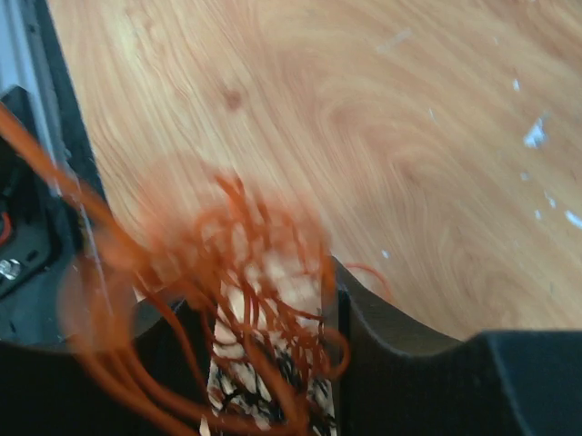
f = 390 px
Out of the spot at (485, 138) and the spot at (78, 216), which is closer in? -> spot at (485, 138)
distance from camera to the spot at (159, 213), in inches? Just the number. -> 10.0
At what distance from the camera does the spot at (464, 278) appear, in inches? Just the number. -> 6.7
